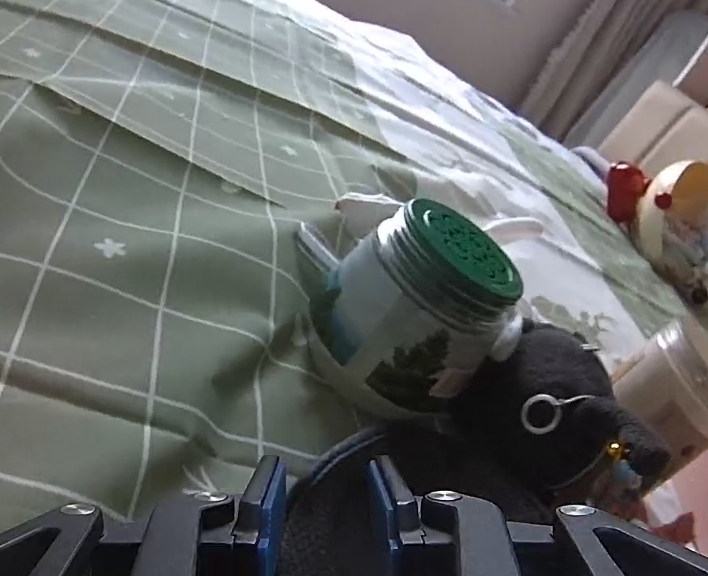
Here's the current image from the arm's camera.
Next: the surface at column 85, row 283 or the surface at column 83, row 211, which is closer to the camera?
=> The surface at column 85, row 283.
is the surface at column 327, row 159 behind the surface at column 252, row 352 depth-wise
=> Yep.
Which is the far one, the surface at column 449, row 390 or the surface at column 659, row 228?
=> The surface at column 659, row 228.
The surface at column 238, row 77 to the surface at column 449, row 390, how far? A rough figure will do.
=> 0.37 metres.
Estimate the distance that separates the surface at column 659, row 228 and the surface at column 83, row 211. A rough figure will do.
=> 0.92 metres.
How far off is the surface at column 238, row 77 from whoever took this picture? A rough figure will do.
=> 0.51 metres.
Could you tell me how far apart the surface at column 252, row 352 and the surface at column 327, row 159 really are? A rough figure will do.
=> 0.24 metres.
